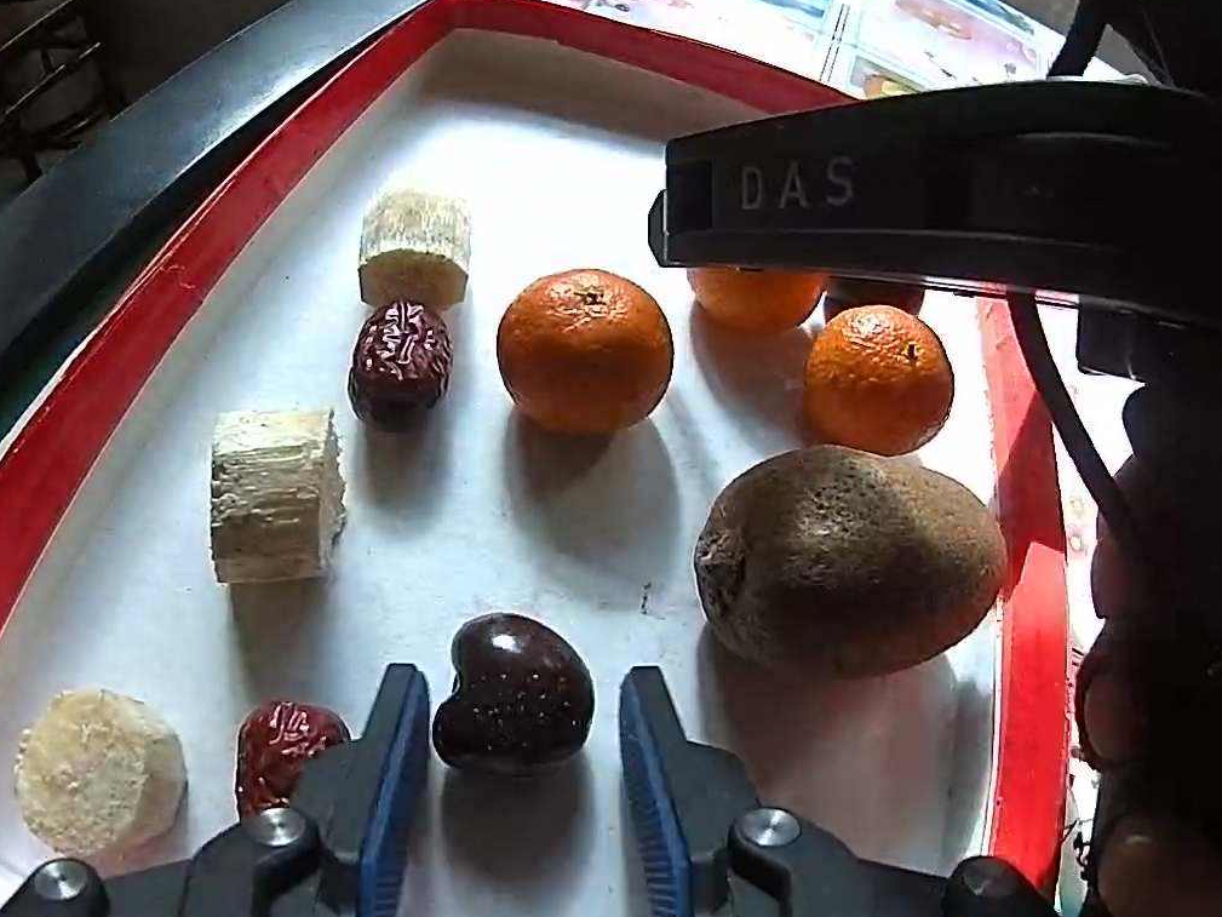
Where should a robot be, right or left of the kiwi, to pull it away from the side edge of the picture it's nearest?
(A) right
(B) left
=> B
In the camera's view, should the gripper head left or right to get from the dark plum to the kiwi?
(A) right
(B) left
=> A
Does the right side of the frame lie nearer to the red-rimmed white tray at 0,511 than the left side does?
(A) yes
(B) no
=> B
Which half of the picture (left or right) would you mask so that the part of the red-rimmed white tray at 0,511 stays visible?
(A) right
(B) left
=> A
